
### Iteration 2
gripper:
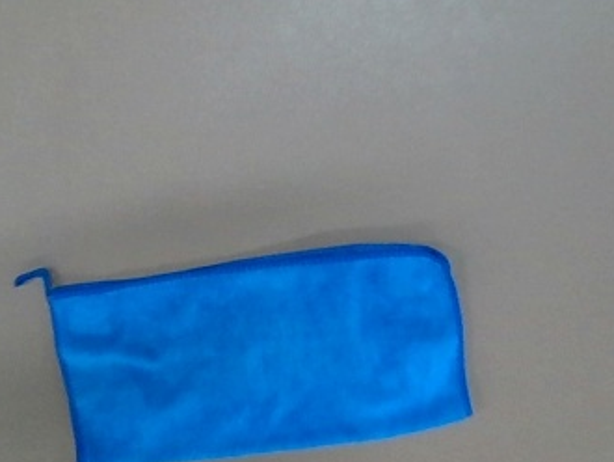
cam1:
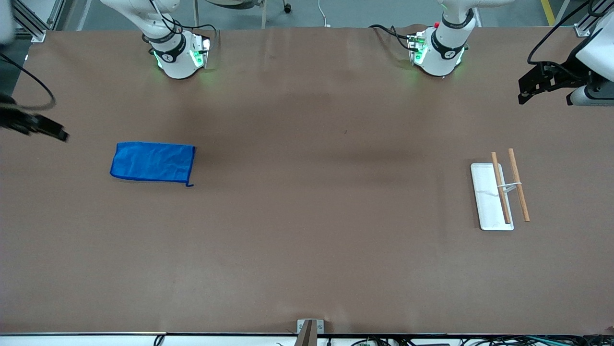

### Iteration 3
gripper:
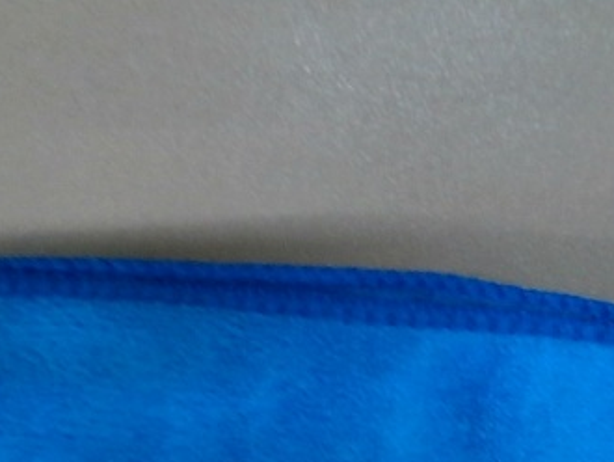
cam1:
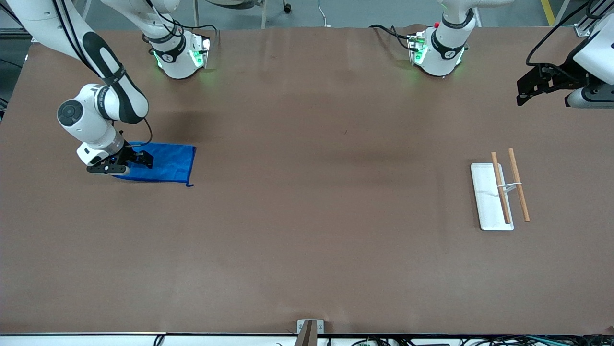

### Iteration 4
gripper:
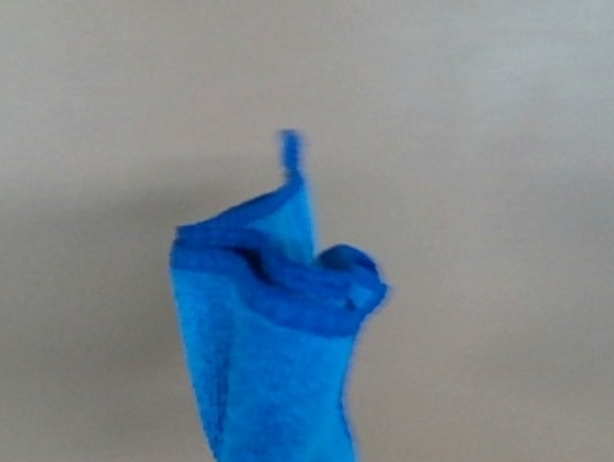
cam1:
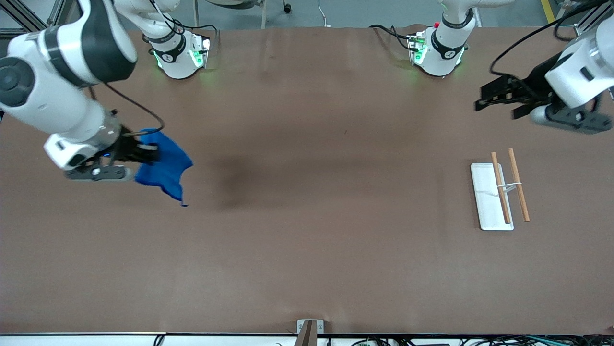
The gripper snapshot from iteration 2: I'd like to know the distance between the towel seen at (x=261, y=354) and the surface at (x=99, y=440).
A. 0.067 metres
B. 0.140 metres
B
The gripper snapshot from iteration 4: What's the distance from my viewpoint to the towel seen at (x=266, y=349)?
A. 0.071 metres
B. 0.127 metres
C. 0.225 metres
B
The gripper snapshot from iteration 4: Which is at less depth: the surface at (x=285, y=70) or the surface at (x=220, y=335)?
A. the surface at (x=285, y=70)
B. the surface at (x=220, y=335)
B
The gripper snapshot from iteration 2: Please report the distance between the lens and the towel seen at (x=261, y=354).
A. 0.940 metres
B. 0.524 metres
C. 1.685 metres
B
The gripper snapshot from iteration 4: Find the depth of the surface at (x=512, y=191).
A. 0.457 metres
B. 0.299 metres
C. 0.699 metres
A
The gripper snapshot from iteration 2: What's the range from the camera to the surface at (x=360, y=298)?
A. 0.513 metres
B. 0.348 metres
A
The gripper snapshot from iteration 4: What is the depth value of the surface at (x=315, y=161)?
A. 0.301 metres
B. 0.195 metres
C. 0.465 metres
C
